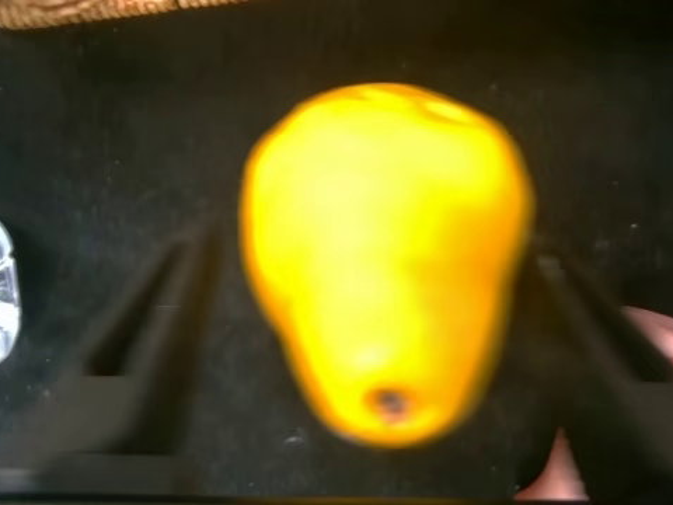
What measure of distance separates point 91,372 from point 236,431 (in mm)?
91

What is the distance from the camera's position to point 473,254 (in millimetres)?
89

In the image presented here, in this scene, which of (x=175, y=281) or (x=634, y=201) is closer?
(x=175, y=281)

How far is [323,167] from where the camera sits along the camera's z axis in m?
0.09

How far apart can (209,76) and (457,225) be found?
0.08 meters

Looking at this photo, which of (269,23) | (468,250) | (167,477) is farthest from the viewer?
(269,23)

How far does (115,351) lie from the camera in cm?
8.4

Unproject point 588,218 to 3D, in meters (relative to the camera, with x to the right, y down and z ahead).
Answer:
(0.075, -0.010, 0.137)

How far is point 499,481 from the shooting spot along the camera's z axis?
0.532 feet

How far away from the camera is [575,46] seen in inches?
4.90

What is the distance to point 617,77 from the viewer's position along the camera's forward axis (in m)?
0.13

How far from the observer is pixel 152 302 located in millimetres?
96

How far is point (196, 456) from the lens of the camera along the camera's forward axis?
0.531 feet

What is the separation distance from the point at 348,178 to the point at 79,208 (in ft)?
0.32

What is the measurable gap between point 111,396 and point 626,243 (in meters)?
0.14

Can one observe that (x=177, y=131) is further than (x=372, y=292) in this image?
Yes

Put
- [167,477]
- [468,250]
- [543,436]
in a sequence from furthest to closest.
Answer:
[543,436], [468,250], [167,477]

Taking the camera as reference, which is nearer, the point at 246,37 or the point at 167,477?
the point at 167,477

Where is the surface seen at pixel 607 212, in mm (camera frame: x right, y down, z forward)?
(80, -12, 136)

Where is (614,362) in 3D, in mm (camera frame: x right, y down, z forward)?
(49, 19, 81)

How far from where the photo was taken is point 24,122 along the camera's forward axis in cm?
13.1

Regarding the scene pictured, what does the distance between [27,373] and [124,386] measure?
0.11 m

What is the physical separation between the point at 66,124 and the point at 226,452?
12.0 cm
